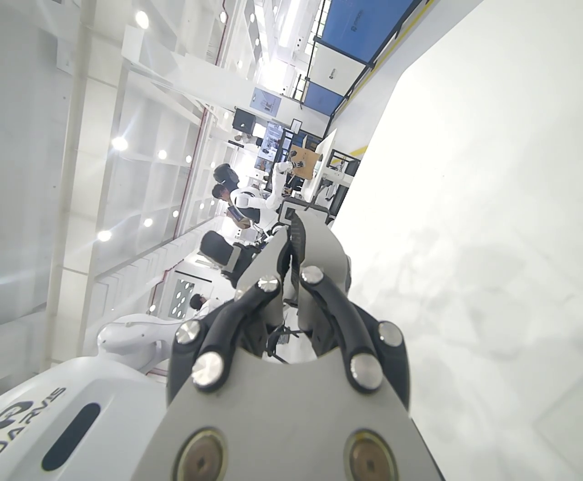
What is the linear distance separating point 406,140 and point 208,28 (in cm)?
582.5

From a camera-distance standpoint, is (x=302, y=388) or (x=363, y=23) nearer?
(x=302, y=388)

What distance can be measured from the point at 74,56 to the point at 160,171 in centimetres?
207.5

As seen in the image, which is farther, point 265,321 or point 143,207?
point 143,207

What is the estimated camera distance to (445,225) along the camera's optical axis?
0.876 feet

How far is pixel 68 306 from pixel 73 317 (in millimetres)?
196

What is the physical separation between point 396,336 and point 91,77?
4.34 metres

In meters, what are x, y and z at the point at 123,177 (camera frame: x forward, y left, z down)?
(3.597, 3.065, -0.946)

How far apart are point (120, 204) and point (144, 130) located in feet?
4.76

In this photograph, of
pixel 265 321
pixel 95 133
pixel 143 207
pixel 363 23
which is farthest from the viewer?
pixel 143 207

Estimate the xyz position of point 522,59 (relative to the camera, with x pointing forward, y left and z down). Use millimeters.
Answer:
(235, -263, -198)

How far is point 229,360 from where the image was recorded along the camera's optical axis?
0.199 feet

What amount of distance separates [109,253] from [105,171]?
1628 mm

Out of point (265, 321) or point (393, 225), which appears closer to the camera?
point (265, 321)

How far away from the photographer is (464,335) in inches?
7.88

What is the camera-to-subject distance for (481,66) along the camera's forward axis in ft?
0.96

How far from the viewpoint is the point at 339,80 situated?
11.479 feet

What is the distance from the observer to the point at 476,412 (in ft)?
0.56

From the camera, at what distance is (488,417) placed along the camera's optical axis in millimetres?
163

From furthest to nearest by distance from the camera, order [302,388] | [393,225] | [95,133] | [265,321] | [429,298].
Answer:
[95,133], [393,225], [429,298], [265,321], [302,388]

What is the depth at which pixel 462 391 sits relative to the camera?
0.609ft

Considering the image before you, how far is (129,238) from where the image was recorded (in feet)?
13.30

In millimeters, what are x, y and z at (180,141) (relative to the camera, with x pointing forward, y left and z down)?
(4709, 2652, -2080)
